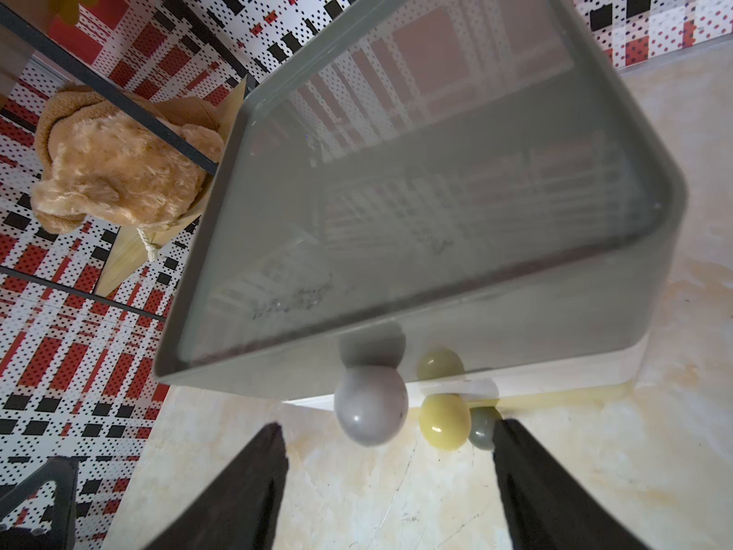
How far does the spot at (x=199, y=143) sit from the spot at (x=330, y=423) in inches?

I'd say 12 inches.

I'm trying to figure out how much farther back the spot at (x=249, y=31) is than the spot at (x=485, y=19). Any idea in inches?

12 inches farther.

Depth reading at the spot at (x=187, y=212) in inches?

That's 14 inches.

